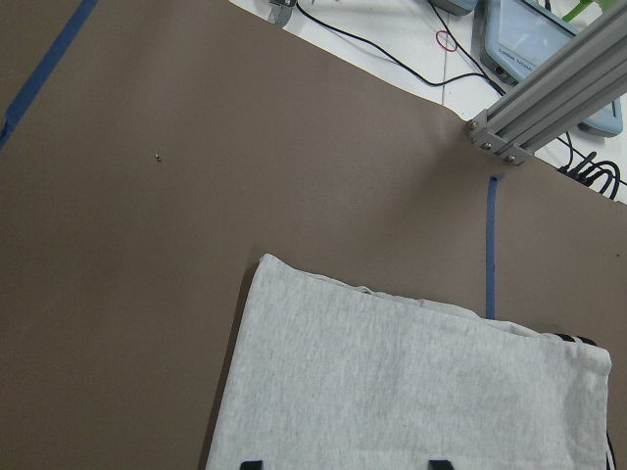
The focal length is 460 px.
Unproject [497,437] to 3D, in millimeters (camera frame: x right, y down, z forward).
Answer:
(145, 159, 361)

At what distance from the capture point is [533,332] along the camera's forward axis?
16.44 inches

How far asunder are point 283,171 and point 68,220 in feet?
0.530

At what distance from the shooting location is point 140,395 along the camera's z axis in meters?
0.271

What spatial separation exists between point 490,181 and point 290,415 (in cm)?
31.7

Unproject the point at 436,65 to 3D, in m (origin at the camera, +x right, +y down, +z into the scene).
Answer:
(0.186, -0.263, 0.694)

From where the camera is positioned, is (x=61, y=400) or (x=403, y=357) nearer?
(x=61, y=400)

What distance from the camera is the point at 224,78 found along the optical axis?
38.3cm

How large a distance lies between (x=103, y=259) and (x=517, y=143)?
1.312ft

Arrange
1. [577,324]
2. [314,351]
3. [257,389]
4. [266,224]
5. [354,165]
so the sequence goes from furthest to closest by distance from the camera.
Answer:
[577,324]
[354,165]
[266,224]
[314,351]
[257,389]

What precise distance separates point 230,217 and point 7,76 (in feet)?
0.583

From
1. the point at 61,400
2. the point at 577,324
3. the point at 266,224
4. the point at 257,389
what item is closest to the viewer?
the point at 61,400

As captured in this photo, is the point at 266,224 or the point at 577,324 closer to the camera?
the point at 266,224

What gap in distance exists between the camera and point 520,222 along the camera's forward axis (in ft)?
1.542

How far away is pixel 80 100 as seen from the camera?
0.324 meters

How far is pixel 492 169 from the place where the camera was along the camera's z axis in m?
0.481

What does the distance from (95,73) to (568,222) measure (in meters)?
0.485

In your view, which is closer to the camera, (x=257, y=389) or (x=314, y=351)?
(x=257, y=389)

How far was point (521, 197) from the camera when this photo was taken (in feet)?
1.592

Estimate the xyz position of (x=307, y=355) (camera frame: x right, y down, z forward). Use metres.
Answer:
(-0.005, 0.083, 0.320)

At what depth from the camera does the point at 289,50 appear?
1.398 ft

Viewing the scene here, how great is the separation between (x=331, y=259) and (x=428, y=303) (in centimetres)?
9.2

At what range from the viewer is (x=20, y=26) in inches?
12.81
